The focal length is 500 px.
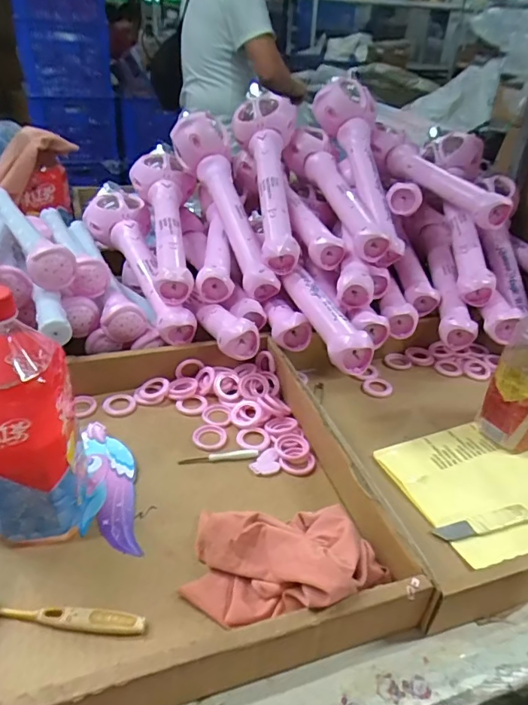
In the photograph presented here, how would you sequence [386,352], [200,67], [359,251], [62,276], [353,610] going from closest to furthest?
[353,610] → [62,276] → [359,251] → [386,352] → [200,67]

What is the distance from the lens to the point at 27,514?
0.408 metres

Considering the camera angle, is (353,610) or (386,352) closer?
(353,610)

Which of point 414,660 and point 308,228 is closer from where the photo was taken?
point 414,660

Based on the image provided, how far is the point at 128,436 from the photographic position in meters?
0.540

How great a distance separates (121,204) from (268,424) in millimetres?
427

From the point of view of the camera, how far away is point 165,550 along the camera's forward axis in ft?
1.424

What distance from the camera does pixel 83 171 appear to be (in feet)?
6.938

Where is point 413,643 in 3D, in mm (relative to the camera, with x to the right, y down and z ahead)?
(115, 224, 383)

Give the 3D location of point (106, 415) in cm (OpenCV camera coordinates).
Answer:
(-18.1, 7.2, 57.1)

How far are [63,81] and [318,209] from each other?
1.575 metres

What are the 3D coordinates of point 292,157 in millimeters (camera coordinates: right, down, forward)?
(46, -316, 807)

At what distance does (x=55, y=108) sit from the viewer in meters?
1.912

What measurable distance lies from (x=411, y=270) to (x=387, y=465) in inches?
12.74

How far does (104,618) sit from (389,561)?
0.749 ft

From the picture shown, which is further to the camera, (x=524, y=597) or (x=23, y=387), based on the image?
(x=524, y=597)

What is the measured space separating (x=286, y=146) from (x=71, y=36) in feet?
4.660

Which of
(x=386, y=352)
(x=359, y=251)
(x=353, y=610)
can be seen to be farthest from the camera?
(x=386, y=352)

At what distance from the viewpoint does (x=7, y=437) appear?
0.362 m

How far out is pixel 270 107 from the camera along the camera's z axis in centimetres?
75.5

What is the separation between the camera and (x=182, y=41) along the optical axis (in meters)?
1.444

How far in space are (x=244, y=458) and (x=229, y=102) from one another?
1.277 meters

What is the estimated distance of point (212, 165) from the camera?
73.8 centimetres
